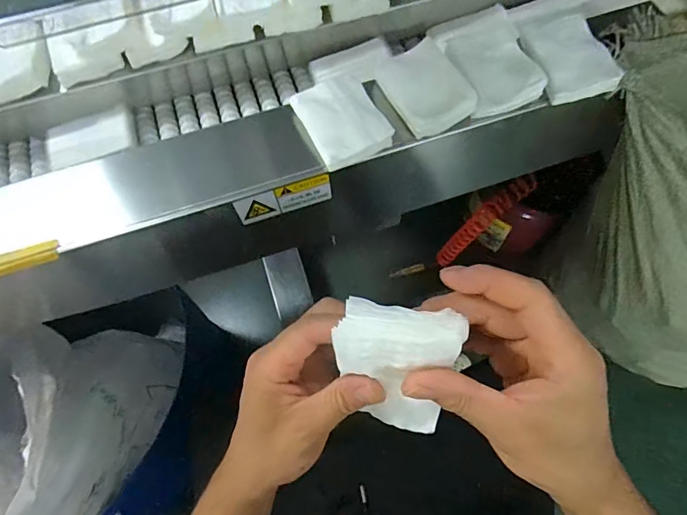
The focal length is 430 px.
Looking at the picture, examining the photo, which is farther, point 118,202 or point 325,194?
point 118,202

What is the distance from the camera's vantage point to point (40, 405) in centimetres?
57.8

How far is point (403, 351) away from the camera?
0.807 ft

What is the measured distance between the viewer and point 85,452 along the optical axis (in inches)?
23.86

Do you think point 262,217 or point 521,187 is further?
point 521,187

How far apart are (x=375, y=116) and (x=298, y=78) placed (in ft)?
0.681

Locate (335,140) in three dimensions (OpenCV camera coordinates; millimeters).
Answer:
(-8, -118, 433)

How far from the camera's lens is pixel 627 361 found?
94.7 cm

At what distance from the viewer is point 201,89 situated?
570mm

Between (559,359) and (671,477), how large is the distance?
4.429 ft

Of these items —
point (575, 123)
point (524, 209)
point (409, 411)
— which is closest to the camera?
point (409, 411)

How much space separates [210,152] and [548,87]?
0.393m

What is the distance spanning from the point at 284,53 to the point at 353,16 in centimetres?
12.2

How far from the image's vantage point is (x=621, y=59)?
1.526 ft

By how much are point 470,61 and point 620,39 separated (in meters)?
0.161

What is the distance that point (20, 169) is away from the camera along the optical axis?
542 millimetres

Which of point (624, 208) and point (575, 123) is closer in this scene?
point (624, 208)

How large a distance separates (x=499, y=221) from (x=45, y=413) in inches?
41.55

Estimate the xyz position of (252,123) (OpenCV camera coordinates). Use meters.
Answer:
(-0.110, -0.161, 0.516)

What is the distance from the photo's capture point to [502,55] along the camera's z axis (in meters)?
0.464

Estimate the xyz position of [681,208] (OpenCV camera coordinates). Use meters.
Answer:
(0.444, -0.064, 0.565)

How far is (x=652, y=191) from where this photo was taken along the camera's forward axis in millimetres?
557

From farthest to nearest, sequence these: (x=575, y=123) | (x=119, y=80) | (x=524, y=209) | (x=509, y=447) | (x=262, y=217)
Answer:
1. (x=524, y=209)
2. (x=575, y=123)
3. (x=119, y=80)
4. (x=262, y=217)
5. (x=509, y=447)
